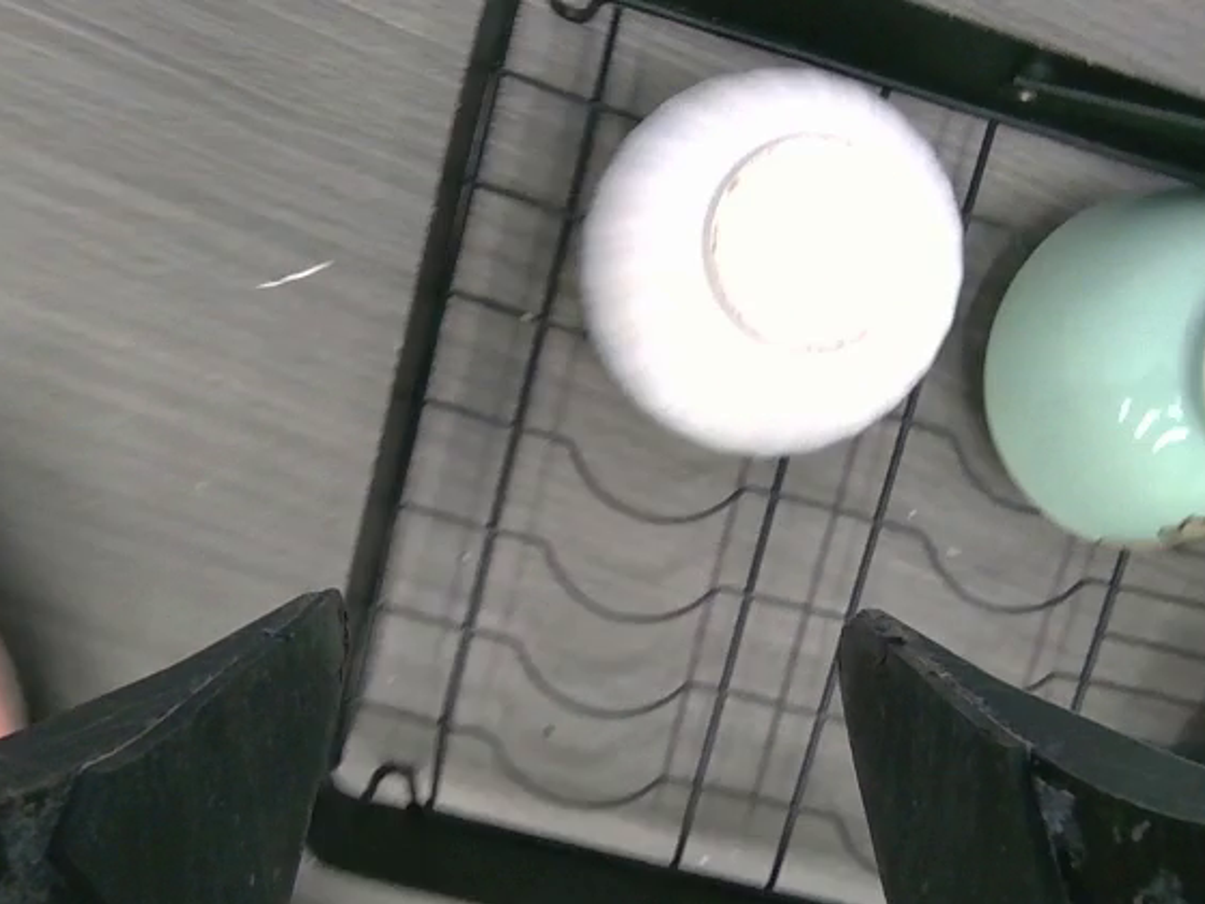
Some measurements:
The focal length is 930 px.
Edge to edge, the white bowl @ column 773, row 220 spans 103 millimeters.
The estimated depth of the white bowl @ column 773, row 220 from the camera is 234 millimeters.
